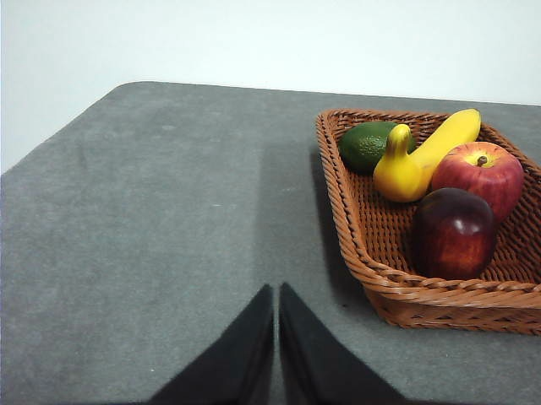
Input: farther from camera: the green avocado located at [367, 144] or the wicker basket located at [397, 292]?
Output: the green avocado
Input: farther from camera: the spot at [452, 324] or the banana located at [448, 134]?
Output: the banana located at [448, 134]
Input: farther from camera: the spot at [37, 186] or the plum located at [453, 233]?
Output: the spot at [37, 186]
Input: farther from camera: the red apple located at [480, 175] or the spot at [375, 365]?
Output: the red apple located at [480, 175]
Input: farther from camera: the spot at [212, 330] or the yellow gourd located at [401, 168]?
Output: the yellow gourd located at [401, 168]
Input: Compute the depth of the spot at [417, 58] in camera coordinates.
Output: 0.683 m
